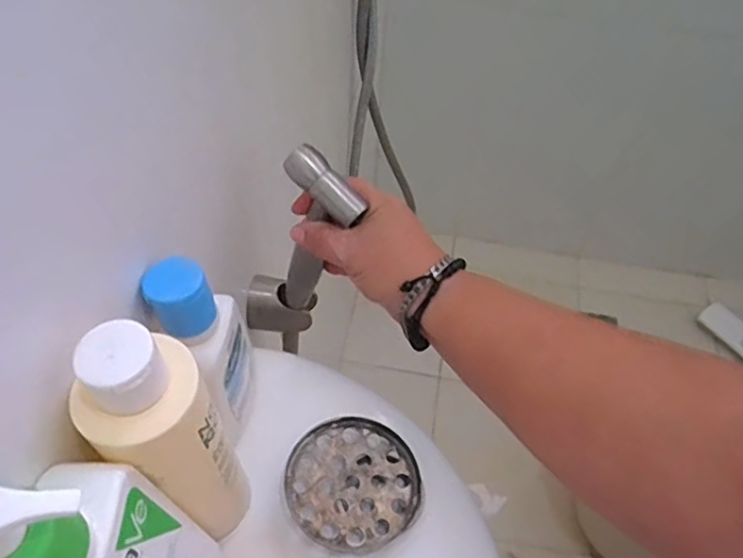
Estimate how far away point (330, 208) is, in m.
0.40
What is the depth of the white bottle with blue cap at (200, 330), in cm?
31.4
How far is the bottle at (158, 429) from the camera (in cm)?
26.0
